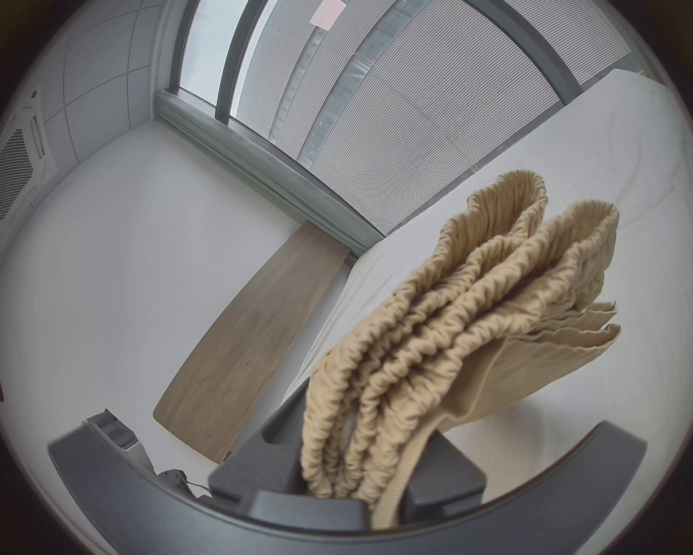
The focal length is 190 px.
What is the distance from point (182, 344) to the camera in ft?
2.319

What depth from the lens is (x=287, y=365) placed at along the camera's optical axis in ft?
2.954

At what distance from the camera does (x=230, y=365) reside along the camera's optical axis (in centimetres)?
76.4

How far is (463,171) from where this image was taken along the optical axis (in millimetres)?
776

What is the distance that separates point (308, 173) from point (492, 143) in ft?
3.603

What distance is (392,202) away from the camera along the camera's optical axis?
1097mm

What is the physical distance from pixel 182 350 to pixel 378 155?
4.746 feet

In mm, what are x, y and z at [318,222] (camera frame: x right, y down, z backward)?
(-189, -389, -1264)

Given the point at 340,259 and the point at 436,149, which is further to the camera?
the point at 340,259

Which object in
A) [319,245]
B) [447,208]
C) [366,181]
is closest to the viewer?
[447,208]

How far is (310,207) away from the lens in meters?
1.193

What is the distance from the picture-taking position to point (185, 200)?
0.947 m

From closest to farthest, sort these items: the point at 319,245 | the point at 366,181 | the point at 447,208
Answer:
the point at 447,208
the point at 366,181
the point at 319,245

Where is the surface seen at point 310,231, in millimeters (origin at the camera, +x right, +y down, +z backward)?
(-247, -333, -1296)

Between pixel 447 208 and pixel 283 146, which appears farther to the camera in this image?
pixel 283 146

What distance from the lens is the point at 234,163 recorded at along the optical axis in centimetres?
110.3

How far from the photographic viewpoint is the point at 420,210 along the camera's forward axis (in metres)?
1.042

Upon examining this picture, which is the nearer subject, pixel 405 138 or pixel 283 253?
pixel 405 138

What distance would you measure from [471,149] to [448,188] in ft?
0.789

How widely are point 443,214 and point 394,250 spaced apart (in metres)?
0.286

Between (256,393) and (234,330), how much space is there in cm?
32.9

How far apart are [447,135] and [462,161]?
15.0 centimetres

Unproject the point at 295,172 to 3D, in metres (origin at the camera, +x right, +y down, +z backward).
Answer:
(-0.321, -0.676, -1.080)
